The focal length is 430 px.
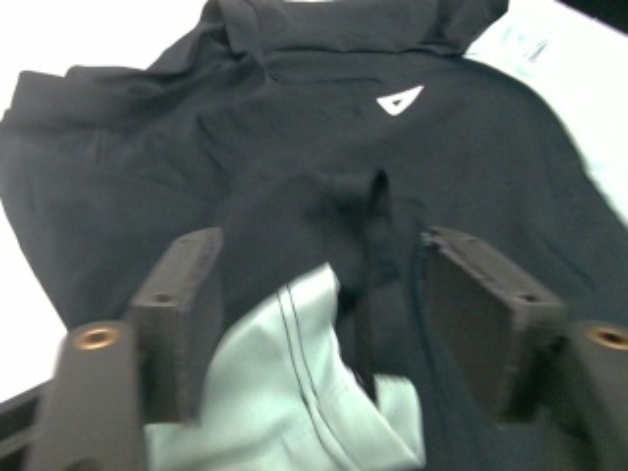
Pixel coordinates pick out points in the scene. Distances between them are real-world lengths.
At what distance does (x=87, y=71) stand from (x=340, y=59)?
145 millimetres

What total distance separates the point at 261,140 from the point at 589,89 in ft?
0.806

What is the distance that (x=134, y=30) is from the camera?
253mm

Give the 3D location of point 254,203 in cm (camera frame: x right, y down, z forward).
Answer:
(-2.7, -1.4, 18.9)

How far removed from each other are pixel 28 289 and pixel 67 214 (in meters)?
0.035

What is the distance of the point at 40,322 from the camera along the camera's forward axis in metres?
0.149

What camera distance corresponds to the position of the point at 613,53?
0.347 metres

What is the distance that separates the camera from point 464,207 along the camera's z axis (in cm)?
20.0

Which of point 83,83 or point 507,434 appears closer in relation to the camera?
point 507,434

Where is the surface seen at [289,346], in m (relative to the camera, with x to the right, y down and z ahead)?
(-0.007, 0.029, 0.113)

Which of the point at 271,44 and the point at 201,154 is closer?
the point at 201,154

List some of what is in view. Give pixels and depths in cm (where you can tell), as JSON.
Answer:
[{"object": "black shirt", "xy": [452, 167], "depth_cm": 20.5}, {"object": "green shirt", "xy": [285, 383]}]

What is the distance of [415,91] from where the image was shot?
9.36 inches

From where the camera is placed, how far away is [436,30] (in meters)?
0.306

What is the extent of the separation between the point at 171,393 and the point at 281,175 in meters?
0.143

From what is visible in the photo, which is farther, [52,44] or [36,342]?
[52,44]

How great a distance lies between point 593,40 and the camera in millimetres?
355

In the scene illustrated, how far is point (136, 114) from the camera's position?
0.669 feet
